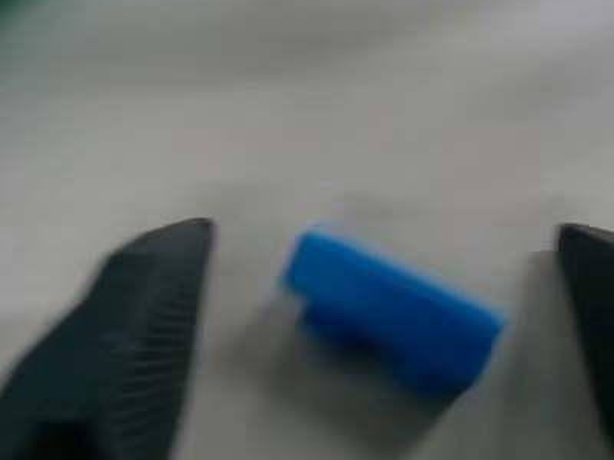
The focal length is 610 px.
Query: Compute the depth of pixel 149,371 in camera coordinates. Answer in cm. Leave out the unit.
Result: 7.0
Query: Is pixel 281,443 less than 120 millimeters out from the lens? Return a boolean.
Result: True
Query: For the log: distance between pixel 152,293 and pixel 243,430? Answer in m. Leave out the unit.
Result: 0.029
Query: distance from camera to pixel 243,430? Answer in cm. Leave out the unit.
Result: 9.0
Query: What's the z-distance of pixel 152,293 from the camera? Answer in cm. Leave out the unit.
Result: 7.4
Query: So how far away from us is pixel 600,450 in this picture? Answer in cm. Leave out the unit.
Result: 8.1
